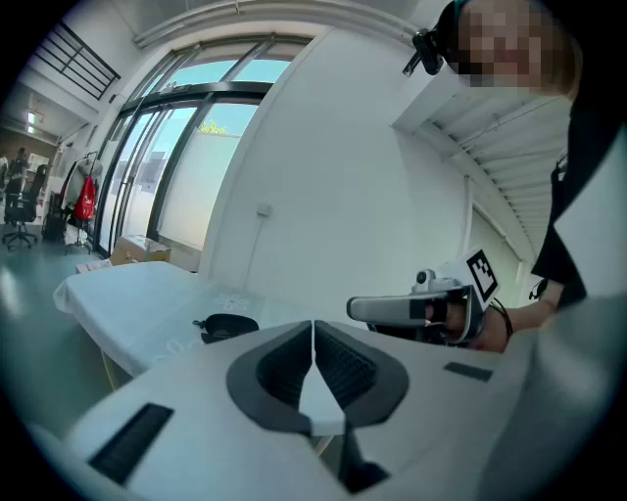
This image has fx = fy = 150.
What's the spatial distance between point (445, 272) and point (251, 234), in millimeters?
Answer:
1046 mm
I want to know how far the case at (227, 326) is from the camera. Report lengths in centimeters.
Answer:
39.8 cm
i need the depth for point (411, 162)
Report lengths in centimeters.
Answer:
110.6 cm
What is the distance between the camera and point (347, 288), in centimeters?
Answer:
106.8 cm
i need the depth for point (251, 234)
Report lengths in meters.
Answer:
0.992 m
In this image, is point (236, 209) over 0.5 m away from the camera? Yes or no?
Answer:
yes
